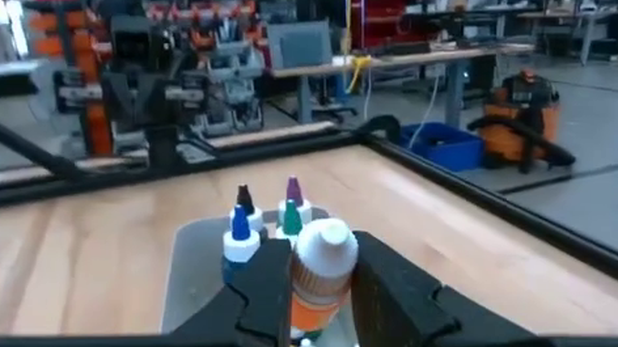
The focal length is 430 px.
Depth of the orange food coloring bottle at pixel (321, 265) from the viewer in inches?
4
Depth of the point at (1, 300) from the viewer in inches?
16
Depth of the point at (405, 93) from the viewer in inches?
181
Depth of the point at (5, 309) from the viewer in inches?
15
